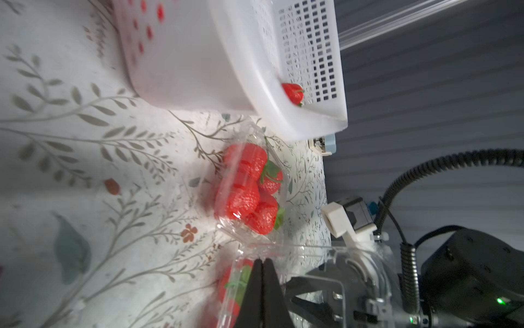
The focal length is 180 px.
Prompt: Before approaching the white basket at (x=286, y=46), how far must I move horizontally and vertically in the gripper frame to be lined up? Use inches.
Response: Right 1.8 inches and up 4.6 inches

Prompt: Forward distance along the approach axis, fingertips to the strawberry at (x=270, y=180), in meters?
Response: About 0.105 meters

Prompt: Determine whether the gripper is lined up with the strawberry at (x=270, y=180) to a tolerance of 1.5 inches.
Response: Yep

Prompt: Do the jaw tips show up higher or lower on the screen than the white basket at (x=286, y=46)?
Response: Lower

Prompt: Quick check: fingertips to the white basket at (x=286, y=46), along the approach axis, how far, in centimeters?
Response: About 33.6 centimeters

